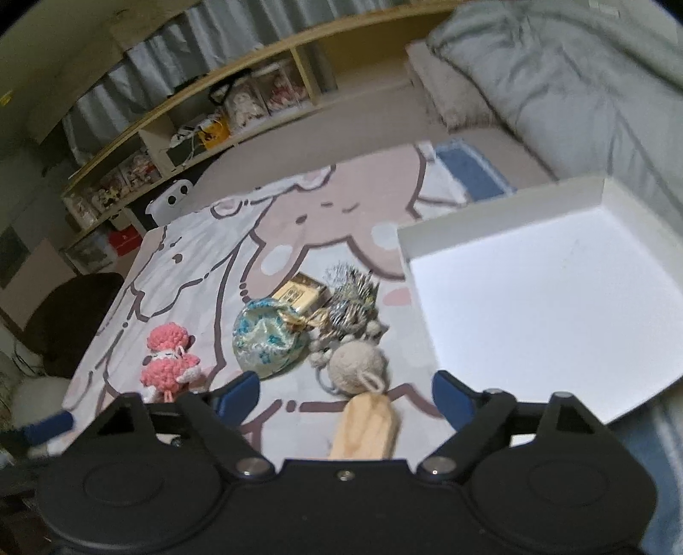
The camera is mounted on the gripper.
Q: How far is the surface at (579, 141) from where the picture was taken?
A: Maybe 34.7 cm.
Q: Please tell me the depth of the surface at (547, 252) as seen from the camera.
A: It's 31.6 cm away.
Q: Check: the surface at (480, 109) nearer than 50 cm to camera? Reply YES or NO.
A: NO
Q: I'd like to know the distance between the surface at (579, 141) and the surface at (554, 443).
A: Just about 50.1 cm.
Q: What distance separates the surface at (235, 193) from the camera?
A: The surface at (235, 193) sits about 72.1 cm away.
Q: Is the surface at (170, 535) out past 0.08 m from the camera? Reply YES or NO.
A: NO
